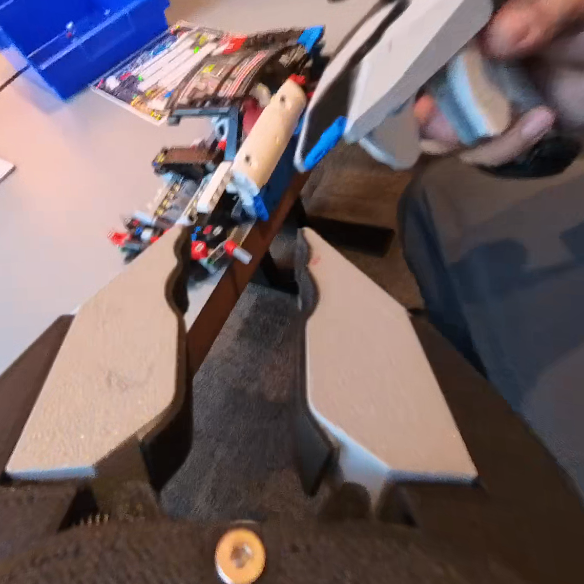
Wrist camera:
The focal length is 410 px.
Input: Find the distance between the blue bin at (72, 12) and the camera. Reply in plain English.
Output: Along the camera's viewing axis, the blue bin at (72, 12) is 26.0 in out.
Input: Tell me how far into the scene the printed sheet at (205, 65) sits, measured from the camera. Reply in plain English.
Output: The z-distance from the camera to the printed sheet at (205, 65) is 12.1 in.
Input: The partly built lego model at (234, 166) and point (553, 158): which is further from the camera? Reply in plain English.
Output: Comparing how far the partly built lego model at (234, 166) and point (553, 158) are from the camera, the farther is the partly built lego model at (234, 166).
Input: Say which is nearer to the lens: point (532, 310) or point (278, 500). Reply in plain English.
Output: Between point (532, 310) and point (278, 500), the one closer to the camera is point (532, 310).
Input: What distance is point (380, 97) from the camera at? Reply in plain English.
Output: Seen from the camera, point (380, 97) lies at a depth of 5.2 in.
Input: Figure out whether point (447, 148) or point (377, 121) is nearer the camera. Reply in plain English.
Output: Measured from the camera, the closer of point (377, 121) and point (447, 148) is point (377, 121).
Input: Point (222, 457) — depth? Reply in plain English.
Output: From where the picture was taken, point (222, 457) is about 35.4 in away.
